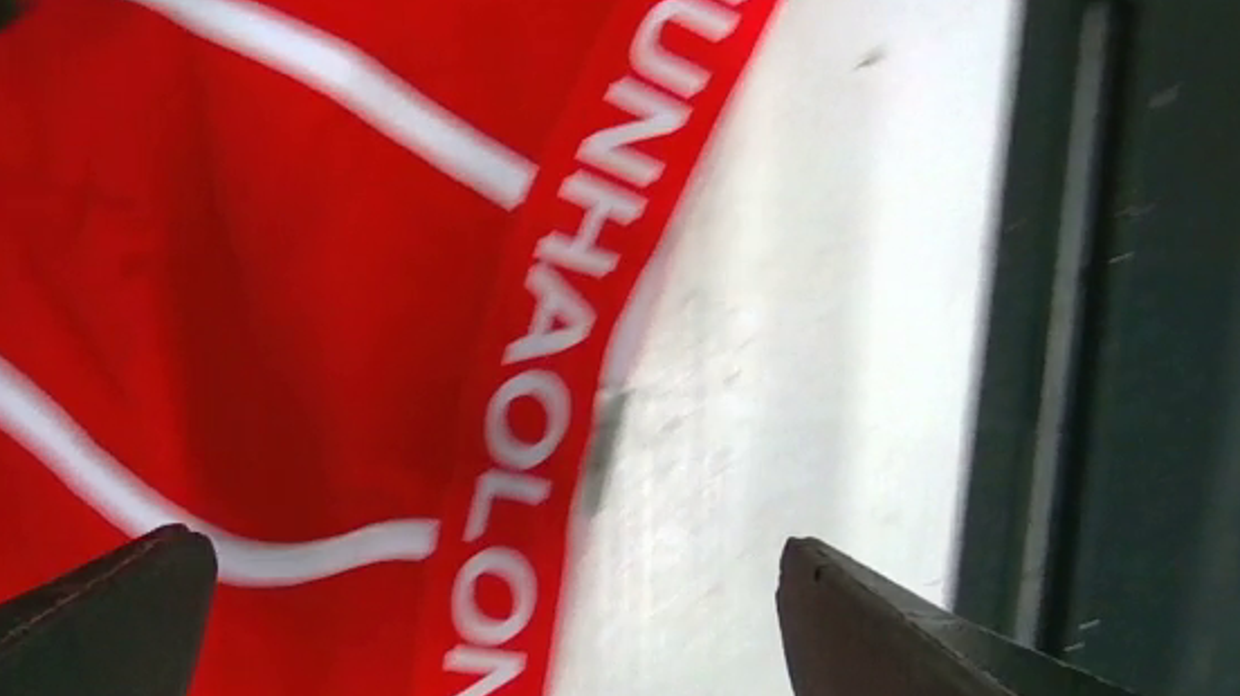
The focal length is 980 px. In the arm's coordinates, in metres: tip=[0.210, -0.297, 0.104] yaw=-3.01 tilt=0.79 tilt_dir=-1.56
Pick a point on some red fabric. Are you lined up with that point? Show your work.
Red fabric: at (232, 275)
Spot straight below the gripper: (461, 474)
Error right in the image ≈ -0.053 m
Error up in the image ≈ 0.047 m
Image right, in the arm's axes = (cos(yaw), sin(yaw)) = (cos(-3.01), sin(-3.01)) = (-0.991, -0.131)
Image up, in the arm's axes = (-sin(yaw), cos(yaw)) = (0.131, -0.991)
Move = error right × image right + error up × image up = -0.053 × (-0.991, -0.131) + 0.047 × (0.131, -0.991) = (0.059, -0.040) m
Goal = tip + move = (0.210, -0.297) + (0.059, -0.040) = (0.269, -0.337) m
Distance to move = √(0.059² + (-0.040)²) = 0.071 m
Lined up (within 0.02 m)? 0.071 ≥ 0.02, so no
